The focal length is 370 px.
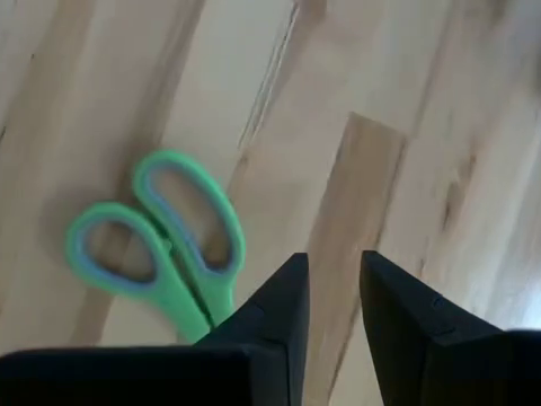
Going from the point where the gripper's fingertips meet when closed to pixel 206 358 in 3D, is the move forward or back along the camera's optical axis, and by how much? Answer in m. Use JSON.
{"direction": "back", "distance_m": 0.073}

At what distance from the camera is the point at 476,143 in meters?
0.21

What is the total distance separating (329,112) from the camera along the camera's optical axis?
19.0cm

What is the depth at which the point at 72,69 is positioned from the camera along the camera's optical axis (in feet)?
0.54

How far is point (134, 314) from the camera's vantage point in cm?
18.2

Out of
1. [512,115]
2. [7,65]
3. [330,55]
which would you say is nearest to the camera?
[7,65]

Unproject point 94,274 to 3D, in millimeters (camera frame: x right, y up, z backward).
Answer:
(-79, -32, -171)

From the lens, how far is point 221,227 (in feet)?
0.61

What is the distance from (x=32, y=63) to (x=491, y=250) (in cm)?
26.3

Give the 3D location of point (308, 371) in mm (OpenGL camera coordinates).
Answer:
(21, -95, -205)

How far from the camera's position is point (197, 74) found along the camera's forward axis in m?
0.18

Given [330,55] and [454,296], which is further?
[454,296]

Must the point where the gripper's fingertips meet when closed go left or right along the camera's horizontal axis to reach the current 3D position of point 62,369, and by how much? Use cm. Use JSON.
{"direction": "left", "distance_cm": 3.9}

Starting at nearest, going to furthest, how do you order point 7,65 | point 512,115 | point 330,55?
point 7,65 < point 330,55 < point 512,115

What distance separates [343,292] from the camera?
0.20m

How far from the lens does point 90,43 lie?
0.17 metres

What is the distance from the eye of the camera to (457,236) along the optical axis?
0.21 m

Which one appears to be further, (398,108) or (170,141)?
(398,108)

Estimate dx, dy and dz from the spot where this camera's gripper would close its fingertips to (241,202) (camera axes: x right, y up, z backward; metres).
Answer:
(-0.032, 0.019, -0.078)

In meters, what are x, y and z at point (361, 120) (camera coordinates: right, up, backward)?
(0.049, 0.044, -0.194)

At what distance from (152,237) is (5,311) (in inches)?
2.86

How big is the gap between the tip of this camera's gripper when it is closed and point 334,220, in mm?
91

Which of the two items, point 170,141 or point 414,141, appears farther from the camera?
point 414,141

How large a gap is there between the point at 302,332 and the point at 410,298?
2.4cm

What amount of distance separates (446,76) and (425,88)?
0.02m

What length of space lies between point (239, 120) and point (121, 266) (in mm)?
90

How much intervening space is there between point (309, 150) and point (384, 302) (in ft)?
0.40
